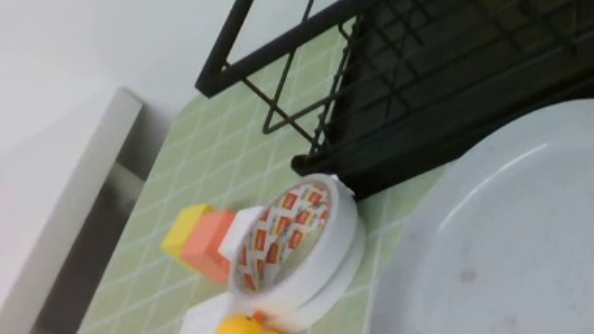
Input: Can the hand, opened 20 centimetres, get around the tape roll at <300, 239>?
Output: Yes
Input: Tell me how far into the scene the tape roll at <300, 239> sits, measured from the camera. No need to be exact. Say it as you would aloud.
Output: Sixty-one centimetres
